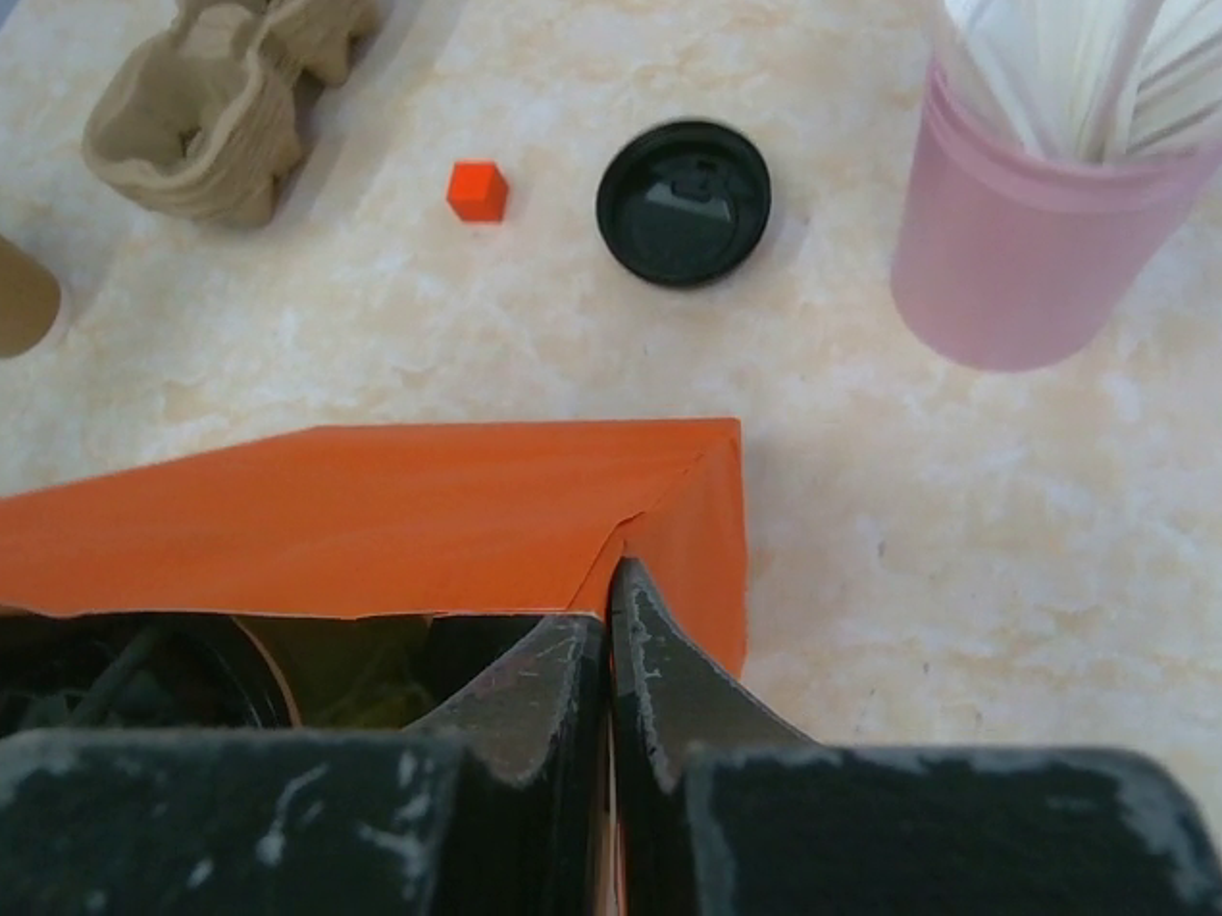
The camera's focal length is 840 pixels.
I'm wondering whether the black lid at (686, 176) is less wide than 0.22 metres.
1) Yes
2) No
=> 1) Yes
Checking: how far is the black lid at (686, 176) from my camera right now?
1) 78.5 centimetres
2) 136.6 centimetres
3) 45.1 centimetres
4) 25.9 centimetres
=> 3) 45.1 centimetres
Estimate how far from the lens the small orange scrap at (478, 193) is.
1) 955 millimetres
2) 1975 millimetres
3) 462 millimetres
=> 3) 462 millimetres
